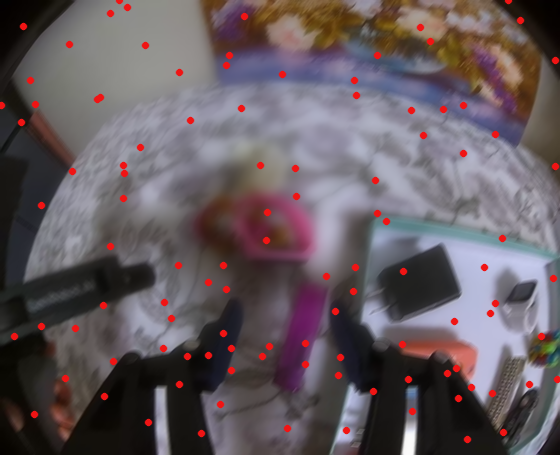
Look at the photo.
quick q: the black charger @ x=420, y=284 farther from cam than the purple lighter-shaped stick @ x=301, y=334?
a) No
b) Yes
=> a
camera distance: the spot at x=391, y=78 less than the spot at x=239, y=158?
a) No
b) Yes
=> a
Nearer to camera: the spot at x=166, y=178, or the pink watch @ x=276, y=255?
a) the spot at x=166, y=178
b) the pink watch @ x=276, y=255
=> b
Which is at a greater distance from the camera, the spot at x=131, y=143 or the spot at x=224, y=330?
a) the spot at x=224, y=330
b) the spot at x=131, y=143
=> b
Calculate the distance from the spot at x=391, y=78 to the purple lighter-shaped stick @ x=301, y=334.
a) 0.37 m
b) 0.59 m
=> a
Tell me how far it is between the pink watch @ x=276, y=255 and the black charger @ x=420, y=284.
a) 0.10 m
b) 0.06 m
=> a
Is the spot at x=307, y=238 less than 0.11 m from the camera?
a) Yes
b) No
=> b
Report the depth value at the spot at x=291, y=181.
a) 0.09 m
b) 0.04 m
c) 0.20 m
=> c
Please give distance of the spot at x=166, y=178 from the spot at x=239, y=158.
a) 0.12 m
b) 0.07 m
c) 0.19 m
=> a
